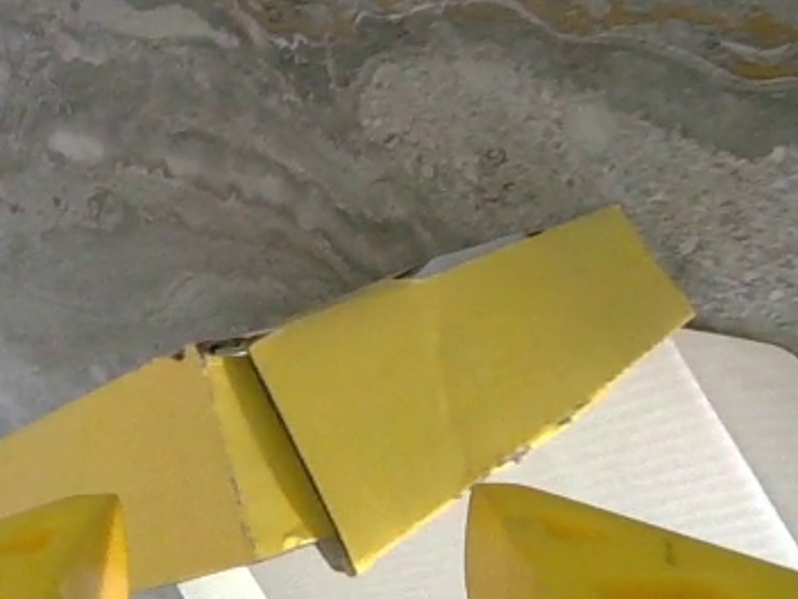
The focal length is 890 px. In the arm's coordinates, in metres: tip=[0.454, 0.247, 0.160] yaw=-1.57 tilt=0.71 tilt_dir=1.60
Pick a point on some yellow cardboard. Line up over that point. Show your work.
Yellow cardboard: pixel (413, 386)
Spot straight below the gripper: (719, 133)
Gap right in the image ~ -0.010 m
Gap up in the image ~ -0.008 m
Image right, in the arm's axes = (cos(yaw), sin(yaw)) = (cos(-1.57), sin(-1.57)) = (0.001, -1.000)
Image up, in the arm's axes = (-sin(yaw), cos(yaw)) = (1.000, 0.001)
Move = gap right * image right + gap up * image up = -0.010 * (0.001, -1.000) + (-0.008) * (1.000, 0.001) = (-0.008, 0.010) m
Target = tip + move = (0.454, 0.247) + (-0.008, 0.010) = (0.446, 0.257) m
Length of the move = sqrt((-0.008)**2 + 0.010**2) = 0.013 m
Lined up to begin with (within 0.02 m)? 0.013 < 0.02, so yes
